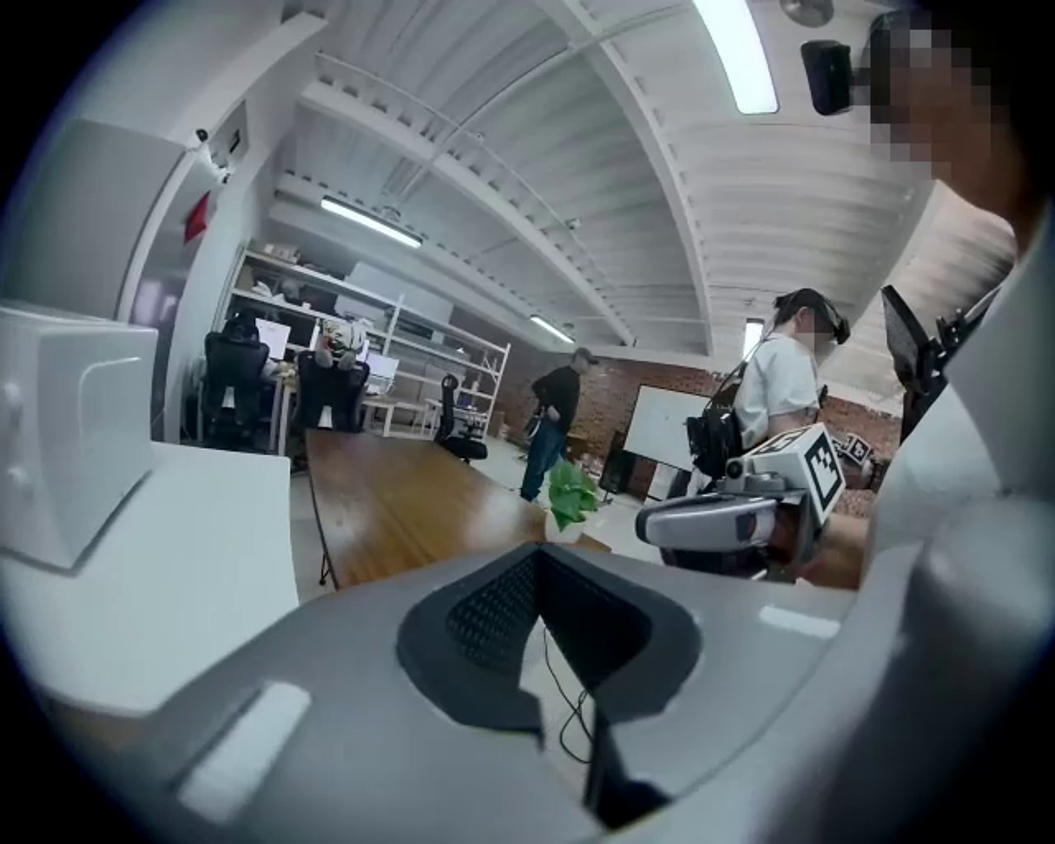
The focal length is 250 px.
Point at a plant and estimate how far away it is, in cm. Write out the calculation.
Pixel: (572, 493)
Edges: (549, 495), (594, 495)
Size in the image = 594 - 549 = 45 px
True size: about 9.8 cm
Distance from the camera = focal length * true size / size in the image = 250 * 9.8 / 45 = 54.4 cm
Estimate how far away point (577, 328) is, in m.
4.80
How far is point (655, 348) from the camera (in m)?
4.36
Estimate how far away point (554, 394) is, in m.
2.38
